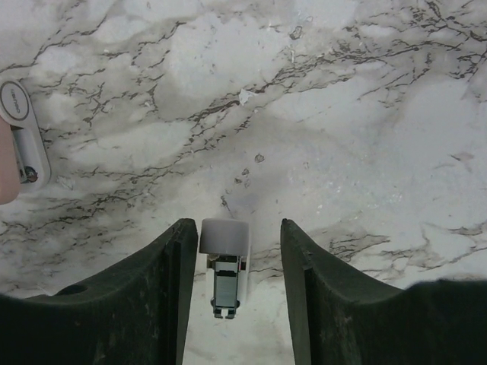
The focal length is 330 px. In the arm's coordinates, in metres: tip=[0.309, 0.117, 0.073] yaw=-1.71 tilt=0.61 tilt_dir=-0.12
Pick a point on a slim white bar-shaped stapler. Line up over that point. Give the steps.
Slim white bar-shaped stapler: pixel (225, 266)
Spot straight below the gripper: (237, 226)
Error right in the image ~ -0.011 m
Error up in the image ~ -0.045 m
Image right, in the arm's axes = (cos(yaw), sin(yaw)) = (cos(-1.71), sin(-1.71)) = (-0.139, -0.990)
Image up, in the arm's axes = (-sin(yaw), cos(yaw)) = (0.990, -0.139)
Move = error right * image right + error up * image up = -0.011 * (-0.139, -0.990) + (-0.045) * (0.990, -0.139) = (-0.043, 0.017) m
New position = tip + move = (0.309, 0.117) + (-0.043, 0.017) = (0.266, 0.134) m
Distance to move = sqrt((-0.043)**2 + 0.017**2) = 0.046 m
Lined up to begin with (within 0.02 m)? 0.046 >= 0.02, so no
